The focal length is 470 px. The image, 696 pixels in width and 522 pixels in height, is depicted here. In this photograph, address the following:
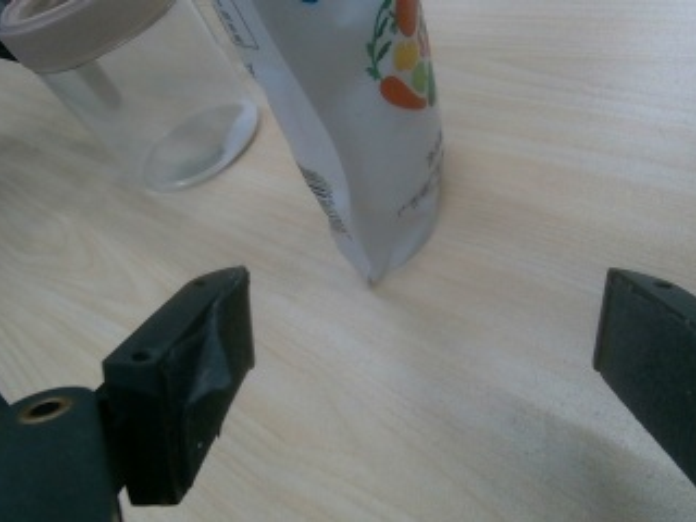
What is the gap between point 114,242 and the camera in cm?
25.5

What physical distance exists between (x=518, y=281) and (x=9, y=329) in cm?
24.0

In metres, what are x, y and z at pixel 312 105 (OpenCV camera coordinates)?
(-0.009, -0.041, 0.125)

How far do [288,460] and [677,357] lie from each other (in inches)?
4.63

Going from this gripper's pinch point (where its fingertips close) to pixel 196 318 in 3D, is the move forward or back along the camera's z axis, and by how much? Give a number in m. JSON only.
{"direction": "back", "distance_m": 0.034}

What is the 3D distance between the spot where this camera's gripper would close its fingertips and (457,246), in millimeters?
71

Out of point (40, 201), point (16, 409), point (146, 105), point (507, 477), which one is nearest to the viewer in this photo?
point (16, 409)

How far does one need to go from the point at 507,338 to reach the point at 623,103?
4.70 inches

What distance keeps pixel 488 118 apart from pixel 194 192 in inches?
6.09

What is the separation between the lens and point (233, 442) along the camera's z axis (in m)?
0.162

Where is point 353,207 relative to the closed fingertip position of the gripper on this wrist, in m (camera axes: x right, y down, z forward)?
(-0.014, -0.024, 0.041)

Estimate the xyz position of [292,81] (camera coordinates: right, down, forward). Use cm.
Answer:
(-1.4, -4.5, 12.0)

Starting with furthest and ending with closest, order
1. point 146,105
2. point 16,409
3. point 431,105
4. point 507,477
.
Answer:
point 146,105
point 431,105
point 507,477
point 16,409

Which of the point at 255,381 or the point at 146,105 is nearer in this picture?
the point at 255,381

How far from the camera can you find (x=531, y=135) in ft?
0.648

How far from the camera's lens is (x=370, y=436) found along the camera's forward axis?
0.146 m

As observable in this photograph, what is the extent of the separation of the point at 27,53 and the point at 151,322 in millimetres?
183

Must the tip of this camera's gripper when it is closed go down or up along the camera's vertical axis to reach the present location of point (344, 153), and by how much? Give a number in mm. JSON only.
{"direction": "up", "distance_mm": 38}

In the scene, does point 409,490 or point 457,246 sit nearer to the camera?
point 409,490

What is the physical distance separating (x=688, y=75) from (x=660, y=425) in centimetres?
18.0

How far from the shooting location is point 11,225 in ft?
0.988

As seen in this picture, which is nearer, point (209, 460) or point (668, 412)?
point (668, 412)

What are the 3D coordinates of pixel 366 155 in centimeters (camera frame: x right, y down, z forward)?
(0.6, -3.2, 14.3)

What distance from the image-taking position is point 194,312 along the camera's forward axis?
79 millimetres

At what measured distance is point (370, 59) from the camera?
0.417 feet

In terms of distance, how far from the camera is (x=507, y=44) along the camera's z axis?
0.793 feet

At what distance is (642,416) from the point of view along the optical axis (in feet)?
0.261
